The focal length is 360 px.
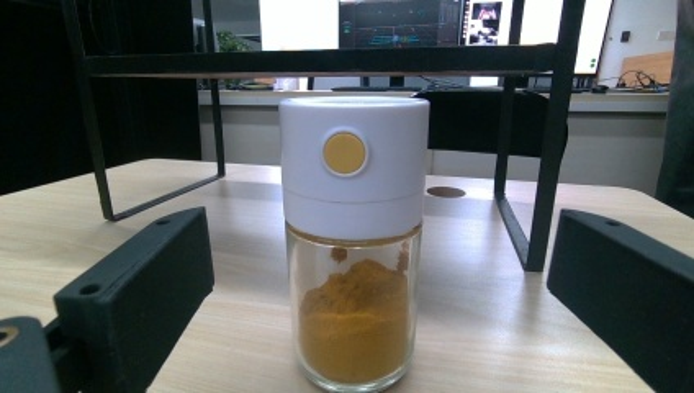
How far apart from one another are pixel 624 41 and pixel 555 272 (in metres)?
4.78

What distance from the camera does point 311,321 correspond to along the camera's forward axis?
174mm

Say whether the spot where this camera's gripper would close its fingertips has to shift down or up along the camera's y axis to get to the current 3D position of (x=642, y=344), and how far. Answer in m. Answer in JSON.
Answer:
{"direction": "down", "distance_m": 0.025}

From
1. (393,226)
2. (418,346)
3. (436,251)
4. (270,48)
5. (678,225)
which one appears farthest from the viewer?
(270,48)

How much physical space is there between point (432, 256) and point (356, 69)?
186 millimetres

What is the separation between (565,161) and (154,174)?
1.56 meters

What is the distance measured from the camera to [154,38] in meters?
1.49

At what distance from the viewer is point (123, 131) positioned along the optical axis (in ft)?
4.98

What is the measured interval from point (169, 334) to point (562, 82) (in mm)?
257

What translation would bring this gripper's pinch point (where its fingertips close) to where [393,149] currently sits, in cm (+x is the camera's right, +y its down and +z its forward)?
(0.9, -2.4, 2.5)

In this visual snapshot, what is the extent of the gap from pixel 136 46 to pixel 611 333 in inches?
71.84

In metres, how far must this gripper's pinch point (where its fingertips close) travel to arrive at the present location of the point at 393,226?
0.04

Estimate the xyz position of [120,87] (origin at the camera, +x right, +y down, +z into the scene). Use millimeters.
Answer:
(-934, -448, 1459)

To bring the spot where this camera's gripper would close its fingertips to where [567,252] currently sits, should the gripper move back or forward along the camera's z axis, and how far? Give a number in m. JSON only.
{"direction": "back", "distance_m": 0.018}

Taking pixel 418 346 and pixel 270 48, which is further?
pixel 270 48

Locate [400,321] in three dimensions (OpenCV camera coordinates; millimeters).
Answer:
(27, 62, 177)

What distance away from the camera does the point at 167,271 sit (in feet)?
0.23

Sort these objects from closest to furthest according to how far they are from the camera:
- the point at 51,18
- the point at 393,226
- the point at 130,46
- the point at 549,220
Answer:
the point at 393,226 → the point at 549,220 → the point at 51,18 → the point at 130,46

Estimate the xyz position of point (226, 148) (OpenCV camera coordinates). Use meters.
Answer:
(-0.638, -0.256, 1.896)

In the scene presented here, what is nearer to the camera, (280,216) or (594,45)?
(280,216)

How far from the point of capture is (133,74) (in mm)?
373

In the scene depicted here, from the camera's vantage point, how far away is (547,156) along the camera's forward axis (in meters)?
0.25

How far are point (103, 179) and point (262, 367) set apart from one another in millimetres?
331

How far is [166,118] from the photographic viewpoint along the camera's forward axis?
5.205 feet

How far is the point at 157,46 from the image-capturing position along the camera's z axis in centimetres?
149.7

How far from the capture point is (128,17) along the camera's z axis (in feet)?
4.76

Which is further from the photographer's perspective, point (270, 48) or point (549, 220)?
point (270, 48)
